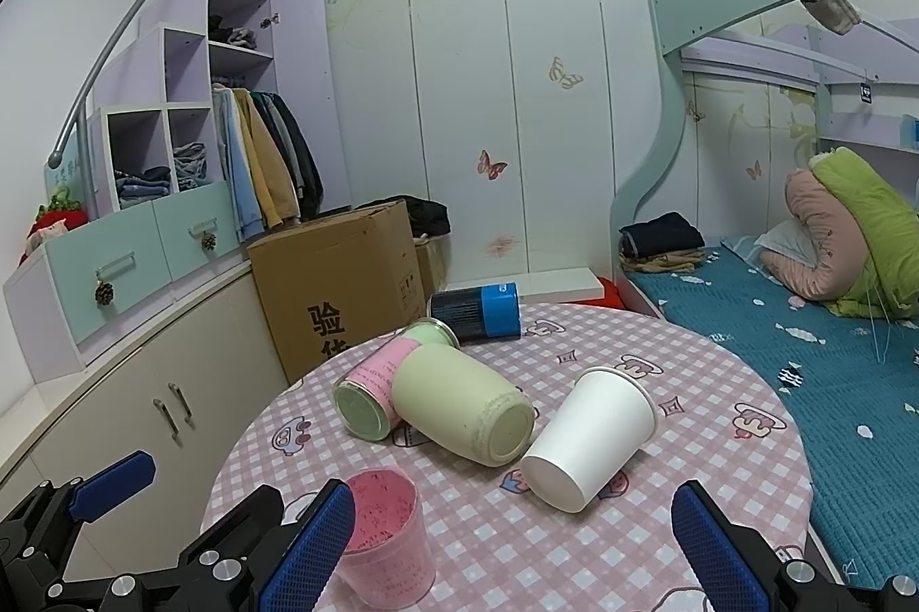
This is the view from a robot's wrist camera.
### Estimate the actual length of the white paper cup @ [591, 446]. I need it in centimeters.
10.5 cm.

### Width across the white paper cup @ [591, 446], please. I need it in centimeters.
5.9 cm.

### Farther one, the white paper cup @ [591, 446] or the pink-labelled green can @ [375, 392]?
The pink-labelled green can.

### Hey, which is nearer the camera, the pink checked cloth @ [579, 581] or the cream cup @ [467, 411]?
The pink checked cloth.

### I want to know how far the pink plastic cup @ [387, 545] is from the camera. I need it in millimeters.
188 mm.

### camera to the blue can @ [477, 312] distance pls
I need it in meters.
0.501 m.

